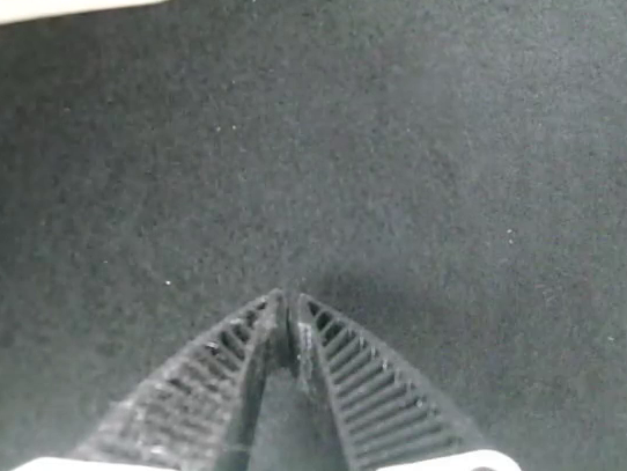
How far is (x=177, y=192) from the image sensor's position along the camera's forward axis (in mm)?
139

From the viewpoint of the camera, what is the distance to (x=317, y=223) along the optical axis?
14.1cm

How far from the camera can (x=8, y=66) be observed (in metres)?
0.139

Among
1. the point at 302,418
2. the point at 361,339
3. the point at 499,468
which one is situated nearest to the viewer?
the point at 499,468

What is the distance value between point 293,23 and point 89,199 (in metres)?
0.074

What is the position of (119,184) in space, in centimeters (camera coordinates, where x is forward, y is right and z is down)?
(13.7, -5.0, -1.3)

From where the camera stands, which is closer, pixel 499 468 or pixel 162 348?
pixel 499 468

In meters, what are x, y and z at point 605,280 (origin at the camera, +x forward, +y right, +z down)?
(0.146, 0.081, 0.013)

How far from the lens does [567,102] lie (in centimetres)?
15.4

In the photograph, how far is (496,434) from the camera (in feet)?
0.446

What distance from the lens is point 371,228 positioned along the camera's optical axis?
142 millimetres

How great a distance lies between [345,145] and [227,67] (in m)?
0.039

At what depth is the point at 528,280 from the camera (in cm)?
14.4

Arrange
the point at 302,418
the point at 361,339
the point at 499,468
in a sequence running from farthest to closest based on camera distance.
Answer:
the point at 302,418, the point at 361,339, the point at 499,468

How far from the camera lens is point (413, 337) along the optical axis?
5.43 inches

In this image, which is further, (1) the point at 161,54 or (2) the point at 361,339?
(1) the point at 161,54

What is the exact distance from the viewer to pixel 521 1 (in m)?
0.158

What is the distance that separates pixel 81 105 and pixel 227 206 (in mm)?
46

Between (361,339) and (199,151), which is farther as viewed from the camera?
(199,151)

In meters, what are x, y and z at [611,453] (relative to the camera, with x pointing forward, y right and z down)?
(0.137, 0.078, 0.057)

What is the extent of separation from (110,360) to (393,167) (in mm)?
89

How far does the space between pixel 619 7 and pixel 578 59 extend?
0.024 m

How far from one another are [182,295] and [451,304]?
7.1 cm
